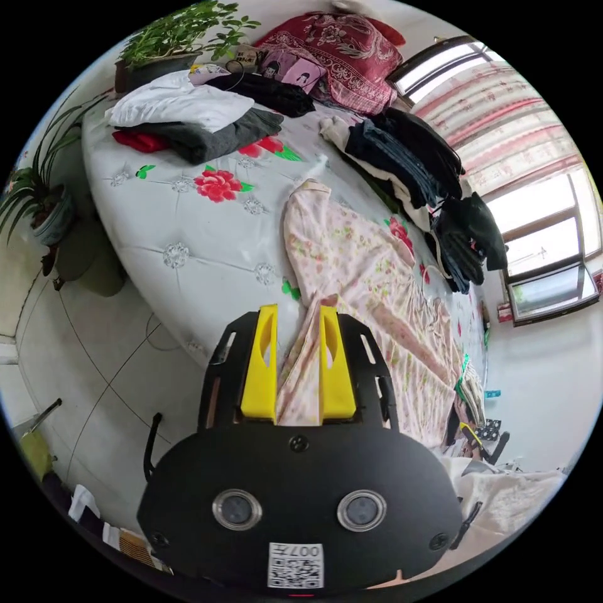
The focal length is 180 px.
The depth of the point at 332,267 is 13.0 inches.
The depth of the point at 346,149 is 17.1 inches.
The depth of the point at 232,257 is 9.2 inches.
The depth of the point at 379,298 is 14.6 inches.
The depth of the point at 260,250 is 10.2 inches.
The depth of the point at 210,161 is 9.5 inches.
